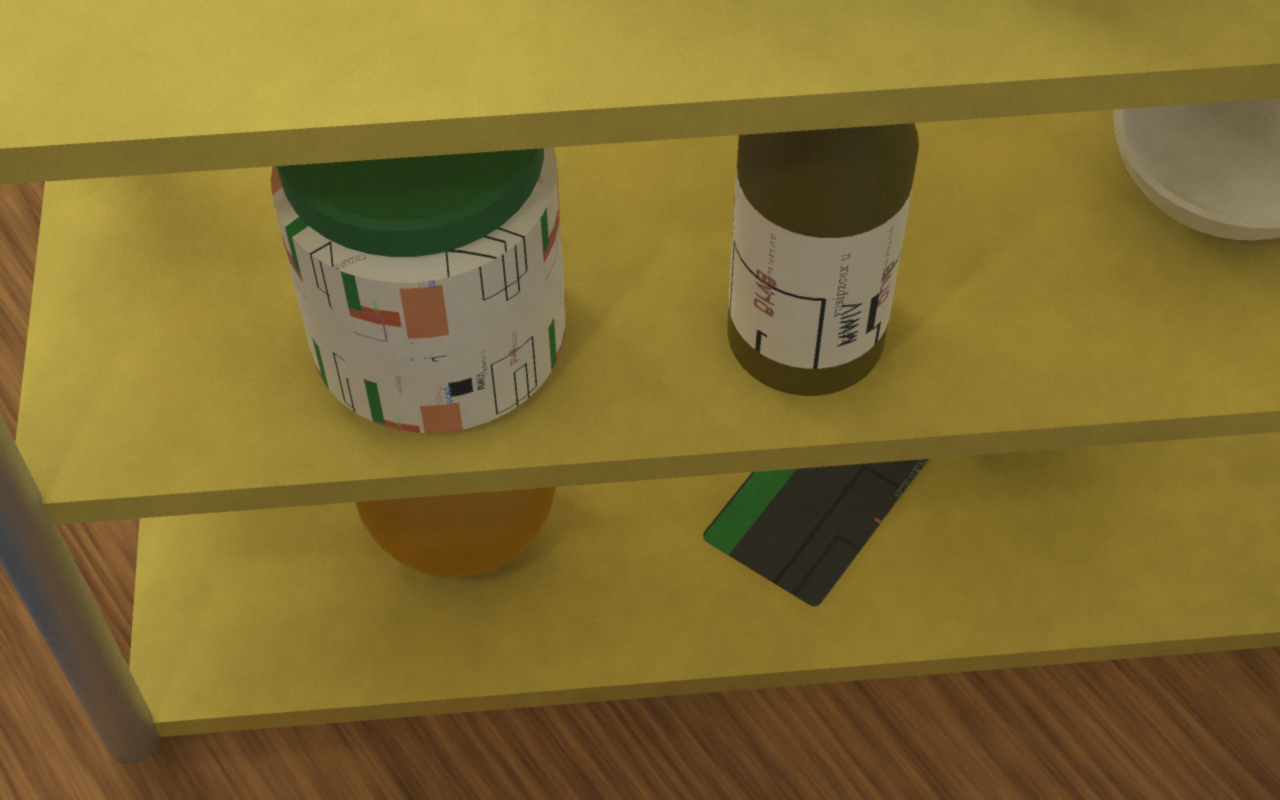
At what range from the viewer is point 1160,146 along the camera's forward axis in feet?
2.121

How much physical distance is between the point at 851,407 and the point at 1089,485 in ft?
0.669

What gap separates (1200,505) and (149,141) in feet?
1.528

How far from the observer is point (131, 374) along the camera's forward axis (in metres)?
0.601

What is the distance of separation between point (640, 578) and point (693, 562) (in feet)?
0.071

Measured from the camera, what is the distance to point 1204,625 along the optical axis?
2.380 ft

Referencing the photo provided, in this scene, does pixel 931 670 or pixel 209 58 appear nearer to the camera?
pixel 209 58

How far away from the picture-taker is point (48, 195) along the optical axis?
0.642 meters

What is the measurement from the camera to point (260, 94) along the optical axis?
456 mm

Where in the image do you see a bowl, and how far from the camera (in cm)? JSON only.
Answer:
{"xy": [1208, 164], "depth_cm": 64.3}

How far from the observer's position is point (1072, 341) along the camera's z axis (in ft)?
1.993

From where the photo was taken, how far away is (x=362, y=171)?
20.30 inches

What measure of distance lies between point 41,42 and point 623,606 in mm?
342

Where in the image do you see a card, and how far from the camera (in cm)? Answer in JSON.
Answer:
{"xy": [808, 521], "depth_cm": 75.1}

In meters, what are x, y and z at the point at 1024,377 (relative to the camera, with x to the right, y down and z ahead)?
(0.120, -0.007, 0.600)

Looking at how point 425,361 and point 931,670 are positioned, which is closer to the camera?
point 425,361

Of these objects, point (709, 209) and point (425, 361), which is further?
point (709, 209)

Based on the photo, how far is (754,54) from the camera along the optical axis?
18.23 inches

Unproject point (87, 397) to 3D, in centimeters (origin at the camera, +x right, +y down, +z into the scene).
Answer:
(-17.2, -0.1, 59.6)
